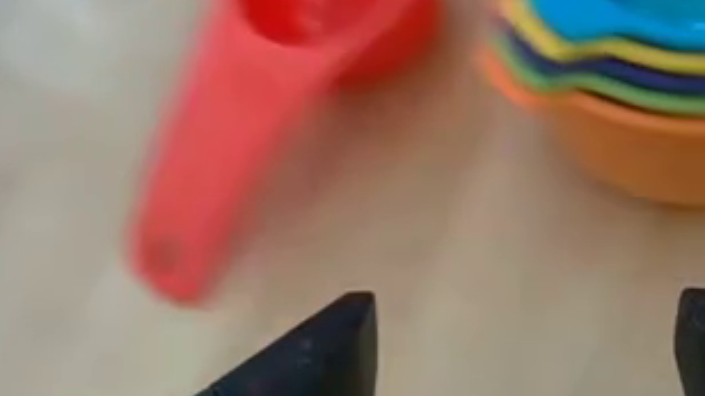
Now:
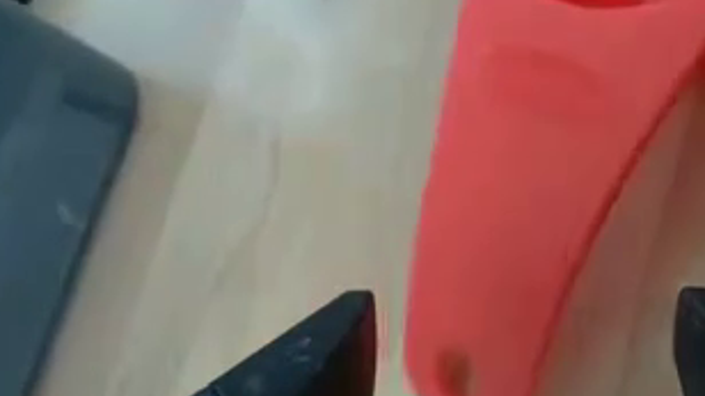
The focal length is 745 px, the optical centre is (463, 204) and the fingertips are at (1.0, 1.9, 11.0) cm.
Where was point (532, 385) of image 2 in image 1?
[205, 261]
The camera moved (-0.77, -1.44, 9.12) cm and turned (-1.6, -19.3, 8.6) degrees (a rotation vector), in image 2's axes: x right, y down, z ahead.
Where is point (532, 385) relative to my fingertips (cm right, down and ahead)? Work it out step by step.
Same point in image 1: (205, 261)
Lens distortion: small
With the camera's turn undone = (205, 261) rotated by (1.6, 19.3, -8.6) degrees = (474, 255)
Parallax in y = 255 - 385 = -130 px
Pixels from centre = 255 - 204 = 51 px
Depth = (focal length · move down - pixels from centre · move ahead) / parallax = (745 · (-1.44) - 51 · 9.12) / (-130) = (-1072.8 - 465.12) / (-130) = -1537.92 / (-130) = 11.8 cm
Right of the camera = (x - centre x) · depth / focal length = (532 - 463) · 11.8 / 745 = 1.1 cm
Down from the camera = (y - centre y) · depth / focal length = (385 - 204) · 11.8 / 745 = 2.9 cm
Offset = (right, down, depth) - fingertips = (1.1, 2.9, 11.8) - (1.0, 1.9, 11.0) = (0.1, 1.0, 0.8) cm
Would closing now pinch that exact spot? maybe
